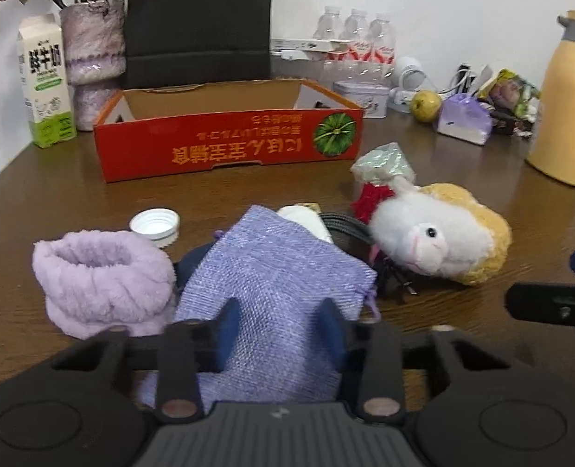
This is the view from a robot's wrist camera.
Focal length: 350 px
> What's the distance from my viewpoint to the point at 82,281 (meters)?
0.154
> Give me the depth of the point at 279,368. Give it in meters.
0.147
> In terms of depth, which comes first from the camera: the point at 108,203 or the point at 306,343?
point at 306,343
> Let me know how far beyond the point at 433,450 the point at 19,251 sits along the viewing direction. Give it in meters.
0.203
> Checking: how far is the point at 82,281 from the point at 19,251 (meters)?
0.171
> Along the viewing direction, how far away is the point at 167,20 (meters)?
0.478
> How far does the point at 108,203 sit from the point at 433,450 (meters)?
0.356
